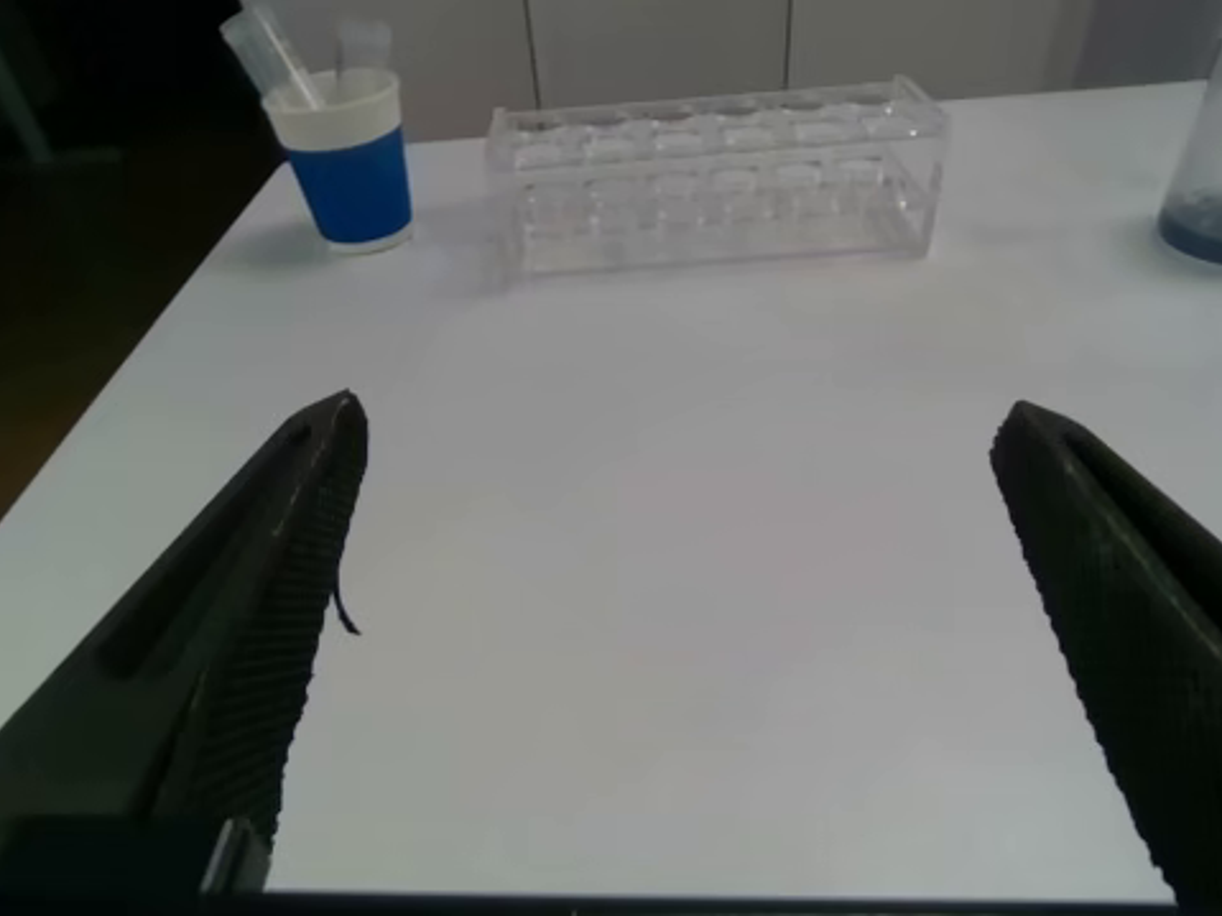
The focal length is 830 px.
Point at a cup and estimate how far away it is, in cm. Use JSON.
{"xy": [343, 139], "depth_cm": 45.9}
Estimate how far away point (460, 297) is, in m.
0.46
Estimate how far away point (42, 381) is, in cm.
190.5
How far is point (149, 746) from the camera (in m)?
0.06
